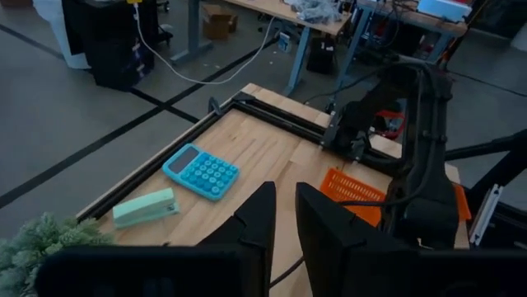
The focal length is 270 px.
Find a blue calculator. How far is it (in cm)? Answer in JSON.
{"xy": [198, 170], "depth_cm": 61.6}
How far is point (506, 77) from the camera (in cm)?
440.1
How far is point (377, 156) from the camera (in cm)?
79.8
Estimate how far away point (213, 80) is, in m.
2.723
